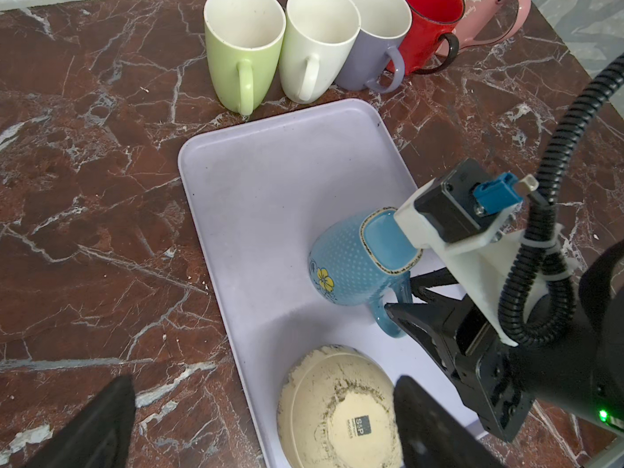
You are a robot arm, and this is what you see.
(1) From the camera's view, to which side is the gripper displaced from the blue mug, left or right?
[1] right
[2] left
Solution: [2]
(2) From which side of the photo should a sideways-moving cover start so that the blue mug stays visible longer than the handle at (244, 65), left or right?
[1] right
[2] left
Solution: [2]
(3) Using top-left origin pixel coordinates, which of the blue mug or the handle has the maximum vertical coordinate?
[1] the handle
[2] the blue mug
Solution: [2]
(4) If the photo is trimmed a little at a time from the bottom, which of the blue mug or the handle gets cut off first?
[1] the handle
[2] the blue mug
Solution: [2]
